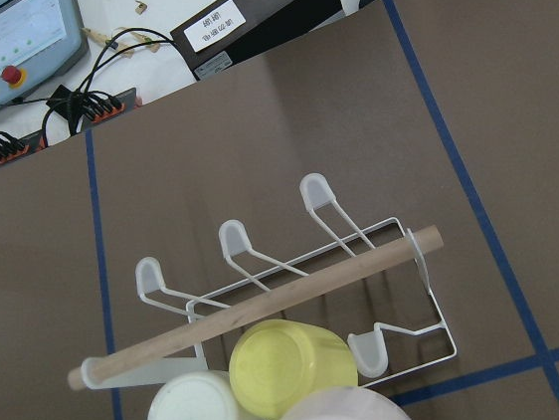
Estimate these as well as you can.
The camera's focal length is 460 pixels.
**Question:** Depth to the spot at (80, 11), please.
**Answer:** ~80.5 cm

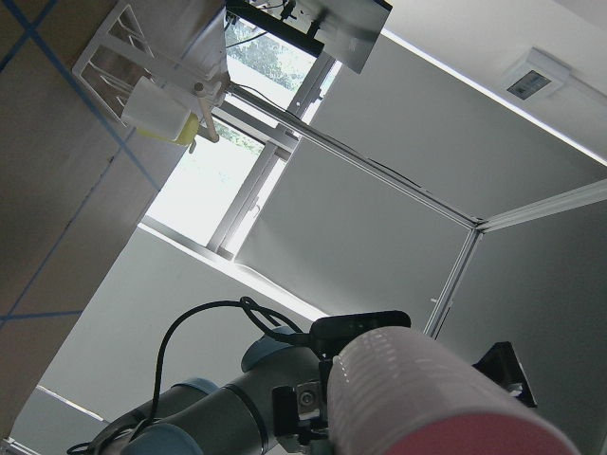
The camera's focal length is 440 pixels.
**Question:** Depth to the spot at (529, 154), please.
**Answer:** ~280.9 cm

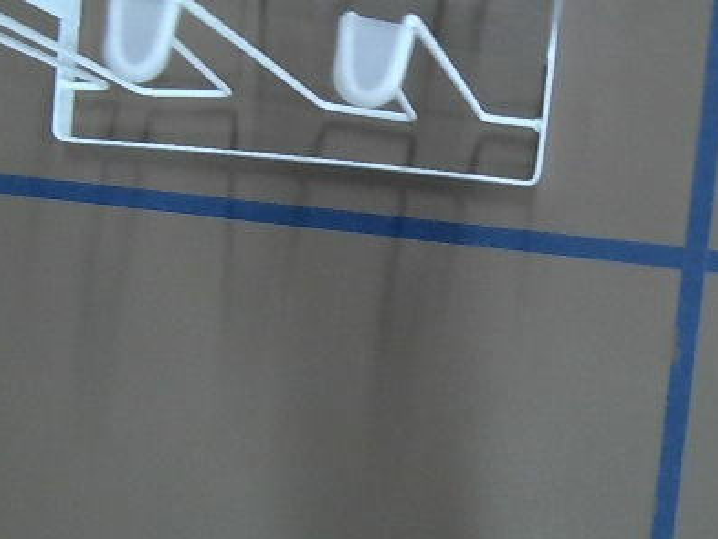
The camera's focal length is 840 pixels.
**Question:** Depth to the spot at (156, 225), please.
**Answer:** ~40.7 cm

